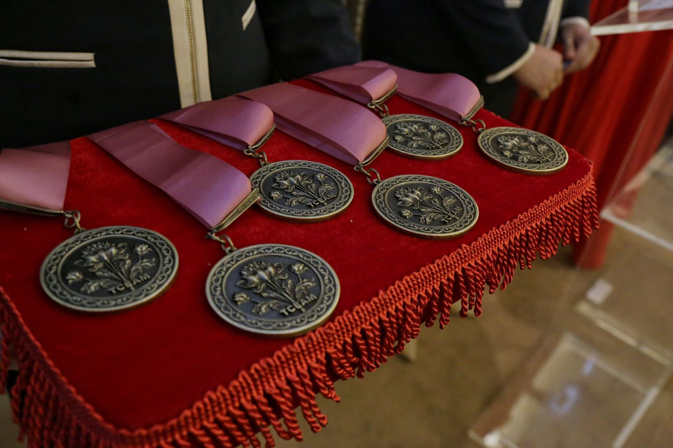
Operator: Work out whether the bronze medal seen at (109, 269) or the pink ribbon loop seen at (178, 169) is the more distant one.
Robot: Probably the pink ribbon loop.
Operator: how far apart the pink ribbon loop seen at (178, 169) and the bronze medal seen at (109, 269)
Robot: Roughly 9.1 cm.
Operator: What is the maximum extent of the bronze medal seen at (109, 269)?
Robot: Around 6.9 cm, longest side.
